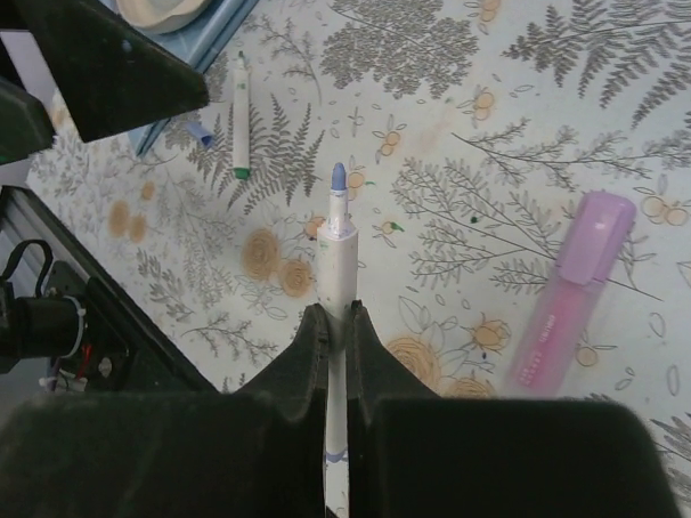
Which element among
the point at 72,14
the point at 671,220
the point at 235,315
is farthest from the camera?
the point at 235,315

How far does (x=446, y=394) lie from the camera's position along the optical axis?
0.829 ft

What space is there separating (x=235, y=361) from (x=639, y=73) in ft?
1.030

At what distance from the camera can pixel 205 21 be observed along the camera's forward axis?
1.315ft

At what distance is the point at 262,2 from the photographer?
1.232 ft

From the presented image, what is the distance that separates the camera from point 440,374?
0.256 metres

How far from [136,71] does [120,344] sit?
0.332 m

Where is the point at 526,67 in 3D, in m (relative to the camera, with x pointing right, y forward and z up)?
(0.100, 0.246, 0.106)

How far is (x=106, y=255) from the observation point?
18.62 inches

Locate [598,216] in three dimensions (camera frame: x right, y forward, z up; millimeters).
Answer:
(116, 204, 20)

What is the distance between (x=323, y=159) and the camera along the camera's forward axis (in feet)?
1.052

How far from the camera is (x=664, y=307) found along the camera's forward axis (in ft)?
0.657

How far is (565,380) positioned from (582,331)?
0.093ft

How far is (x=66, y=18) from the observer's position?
0.175 meters

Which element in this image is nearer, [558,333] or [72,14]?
[72,14]

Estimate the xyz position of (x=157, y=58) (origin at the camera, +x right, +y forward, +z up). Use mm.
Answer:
(-73, 173, 78)

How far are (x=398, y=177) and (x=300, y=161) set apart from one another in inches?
3.34

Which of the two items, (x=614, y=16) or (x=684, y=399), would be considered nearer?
(x=684, y=399)

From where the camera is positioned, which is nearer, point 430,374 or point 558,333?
point 558,333

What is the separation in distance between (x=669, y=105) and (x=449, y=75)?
116 millimetres

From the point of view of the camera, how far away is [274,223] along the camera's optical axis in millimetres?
341

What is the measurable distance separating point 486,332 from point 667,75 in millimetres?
151

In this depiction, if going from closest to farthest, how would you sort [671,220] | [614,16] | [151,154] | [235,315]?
[671,220] < [614,16] < [235,315] < [151,154]
